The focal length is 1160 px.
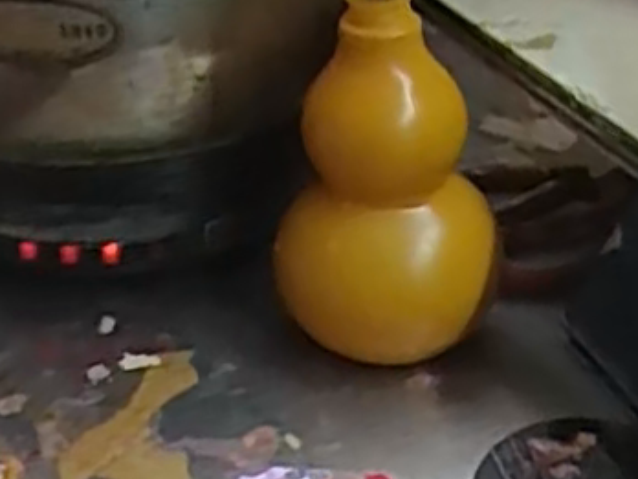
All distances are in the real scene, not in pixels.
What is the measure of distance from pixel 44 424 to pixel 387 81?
8.08 inches

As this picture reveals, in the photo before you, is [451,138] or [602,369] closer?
[602,369]

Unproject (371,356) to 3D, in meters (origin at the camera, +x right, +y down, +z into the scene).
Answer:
(0.023, 0.052, 0.515)

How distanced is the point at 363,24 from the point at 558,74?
3.21 inches

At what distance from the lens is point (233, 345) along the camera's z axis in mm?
543

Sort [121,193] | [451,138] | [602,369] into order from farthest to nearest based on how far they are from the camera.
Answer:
[121,193]
[451,138]
[602,369]

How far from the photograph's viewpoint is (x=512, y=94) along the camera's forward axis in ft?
2.437

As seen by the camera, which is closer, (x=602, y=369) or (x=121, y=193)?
(x=602, y=369)

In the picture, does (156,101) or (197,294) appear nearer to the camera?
(156,101)

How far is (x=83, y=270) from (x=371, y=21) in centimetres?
20.3

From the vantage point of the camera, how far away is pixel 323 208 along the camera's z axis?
488mm

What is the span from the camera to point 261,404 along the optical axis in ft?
1.643

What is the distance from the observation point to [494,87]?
0.737 meters

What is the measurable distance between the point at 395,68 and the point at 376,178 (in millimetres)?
50

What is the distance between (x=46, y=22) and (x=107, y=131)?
66mm

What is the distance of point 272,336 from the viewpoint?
54.5cm

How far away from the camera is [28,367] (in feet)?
1.751

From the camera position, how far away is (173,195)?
0.542 metres

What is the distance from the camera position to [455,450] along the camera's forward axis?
1.537 ft

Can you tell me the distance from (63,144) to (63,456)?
12.9 cm

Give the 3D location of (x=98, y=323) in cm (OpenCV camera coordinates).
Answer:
(-10.4, 4.0, 55.7)

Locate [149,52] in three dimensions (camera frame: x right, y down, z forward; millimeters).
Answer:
(-67, -74, 470)

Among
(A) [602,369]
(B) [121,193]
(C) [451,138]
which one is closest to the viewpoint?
(A) [602,369]
